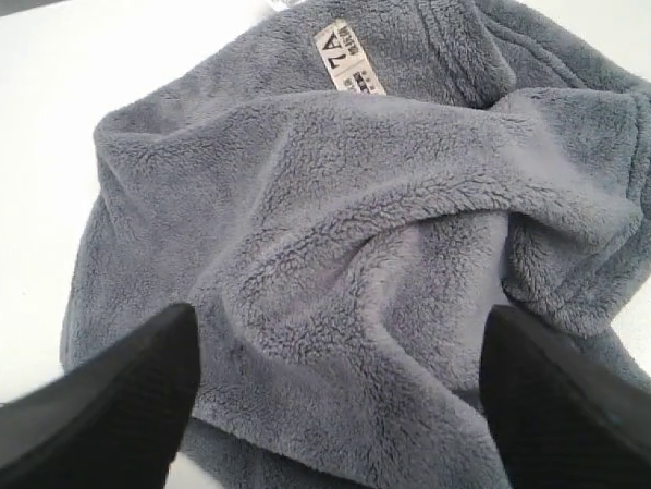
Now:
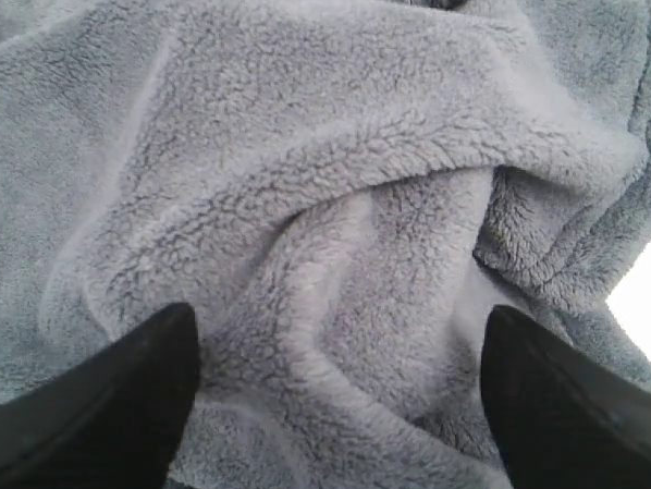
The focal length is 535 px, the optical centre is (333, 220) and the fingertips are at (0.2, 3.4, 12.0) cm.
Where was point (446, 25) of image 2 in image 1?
[471, 117]
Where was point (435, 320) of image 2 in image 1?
[463, 315]
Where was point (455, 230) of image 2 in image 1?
[476, 253]
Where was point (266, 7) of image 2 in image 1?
[351, 108]
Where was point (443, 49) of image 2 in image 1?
[468, 133]
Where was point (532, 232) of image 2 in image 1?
[547, 270]
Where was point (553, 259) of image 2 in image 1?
[563, 291]
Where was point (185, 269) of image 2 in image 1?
[294, 274]
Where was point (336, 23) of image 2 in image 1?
[398, 117]
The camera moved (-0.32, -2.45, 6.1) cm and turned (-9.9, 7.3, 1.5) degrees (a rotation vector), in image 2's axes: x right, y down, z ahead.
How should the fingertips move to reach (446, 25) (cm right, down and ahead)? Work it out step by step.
Match in image 1: (471, 117)
Lens distortion: small
Corrected for the turn = (471, 117) rotated by (9.9, -7.3, -1.5) degrees = (401, 18)
Shift in x = 401 - 446 = -45 px
Pixels from centre = 401 - 333 = 68 px
Depth = (focal length * move right - pixels from centre * move ahead) / shift = (535 * (-0.32) - 68 * 6.1) / (-45) = (-171.2 - 414.8) / (-45) = -586 / (-45) = 13.0 cm
Right of the camera = (x - centre x) * depth / focal length = (446 - 333) * 13.0 / 535 = 2.7 cm
Down from the camera = (y - centre y) * depth / focal length = (25 - 220) * 13.0 / 535 = -4.7 cm
Offset = (right, down, depth) - fingertips = (2.7, -4.7, 13.0) - (0.2, 3.4, 12.0) = (2.5, -8.1, 1.0) cm
Would closing now pinch that exact spot? no
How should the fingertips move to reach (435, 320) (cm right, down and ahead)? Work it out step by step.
Match in image 1: (463, 315)
Lens distortion: small
Corrected for the turn = (463, 315) rotated by (9.9, -7.3, -1.5) degrees = (392, 218)
Shift in y = 218 - 320 = -102 px
Pixels from centre = 218 - 220 = -2 px
Depth = (focal length * move down - pixels from centre * move ahead) / shift = (535 * (-2.45) - (-2) * 6.1) / (-102) = (-1310.75 - (-12.2)) / (-102) = -1298.55 / (-102) = 12.7 cm
Right of the camera = (x - centre x) * depth / focal length = (435 - 333) * 12.7 / 535 = 2.4 cm
Down from the camera = (y - centre y) * depth / focal length = (320 - 220) * 12.7 / 535 = 2.4 cm
Offset = (right, down, depth) - fingertips = (2.4, 2.4, 12.7) - (0.2, 3.4, 12.0) = (2.2, -1.0, 0.7) cm
Would closing now pinch that exact spot? maybe
